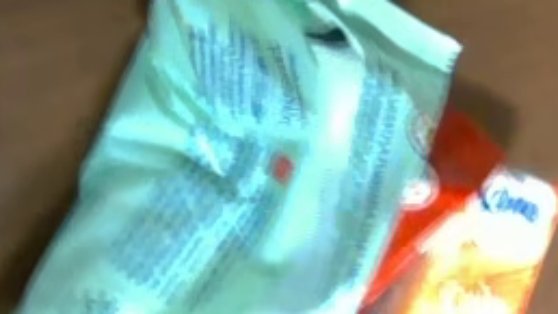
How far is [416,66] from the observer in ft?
0.522

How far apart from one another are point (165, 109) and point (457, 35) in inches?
3.84

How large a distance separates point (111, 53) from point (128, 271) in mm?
49

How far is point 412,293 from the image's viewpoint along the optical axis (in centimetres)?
18.1

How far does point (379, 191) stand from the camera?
0.151 meters

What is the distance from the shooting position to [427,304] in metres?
0.184

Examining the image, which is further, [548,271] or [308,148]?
[548,271]

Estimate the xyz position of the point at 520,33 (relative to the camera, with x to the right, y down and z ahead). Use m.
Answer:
(0.076, -0.038, 0.225)

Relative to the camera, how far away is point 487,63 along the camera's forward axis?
22.0 cm

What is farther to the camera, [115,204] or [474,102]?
[474,102]

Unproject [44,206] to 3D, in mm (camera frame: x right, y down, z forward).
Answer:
(-53, 11, 157)

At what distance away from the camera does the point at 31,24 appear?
5.80 inches

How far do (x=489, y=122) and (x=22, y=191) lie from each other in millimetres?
145

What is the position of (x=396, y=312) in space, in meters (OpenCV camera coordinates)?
(0.031, 0.041, 0.183)

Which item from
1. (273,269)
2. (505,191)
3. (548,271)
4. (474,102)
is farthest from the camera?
(548,271)

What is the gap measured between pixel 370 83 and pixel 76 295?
7.5cm

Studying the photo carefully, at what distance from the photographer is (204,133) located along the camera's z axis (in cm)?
15.6

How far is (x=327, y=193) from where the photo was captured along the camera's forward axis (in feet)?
0.492

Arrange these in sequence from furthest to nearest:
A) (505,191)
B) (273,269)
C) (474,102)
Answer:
(474,102), (505,191), (273,269)

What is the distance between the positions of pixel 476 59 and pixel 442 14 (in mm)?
22

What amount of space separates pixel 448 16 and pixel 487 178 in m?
0.052

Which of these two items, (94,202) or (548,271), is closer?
(94,202)

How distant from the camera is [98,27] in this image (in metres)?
0.155
